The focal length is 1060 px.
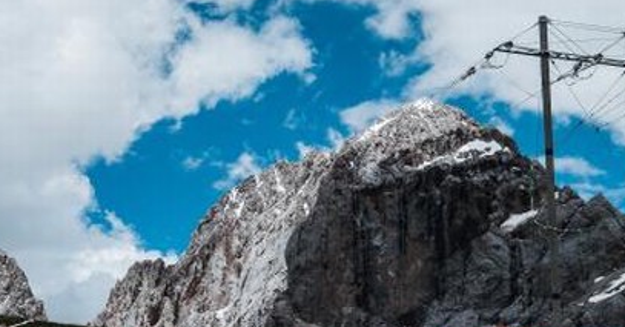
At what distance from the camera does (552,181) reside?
207 feet

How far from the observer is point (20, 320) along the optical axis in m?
58.9

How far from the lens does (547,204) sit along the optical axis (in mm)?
64176

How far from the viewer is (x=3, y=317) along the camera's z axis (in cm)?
6030

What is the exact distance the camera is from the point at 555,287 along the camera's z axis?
66373mm

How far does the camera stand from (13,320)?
58708 mm

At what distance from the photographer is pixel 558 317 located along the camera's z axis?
2842 inches

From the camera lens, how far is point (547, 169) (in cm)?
6249

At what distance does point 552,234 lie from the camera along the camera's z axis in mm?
62624
